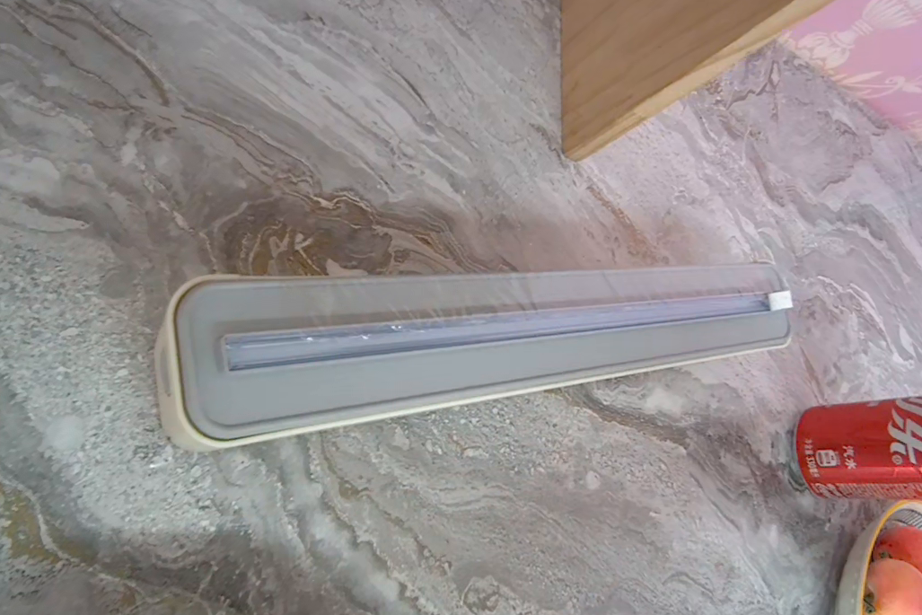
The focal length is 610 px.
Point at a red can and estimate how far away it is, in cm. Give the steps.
Location: (902, 448)
Edges: (900, 399), (900, 497)
Apparent span = 497 - 399 = 98 px
True span ≈ 6.2 cm
Distance = focal length × true span / apparent span = 610 × 6.2 / 98 = 38.6 cm
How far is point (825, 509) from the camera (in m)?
0.478
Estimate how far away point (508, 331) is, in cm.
25.8
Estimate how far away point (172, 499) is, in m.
0.235
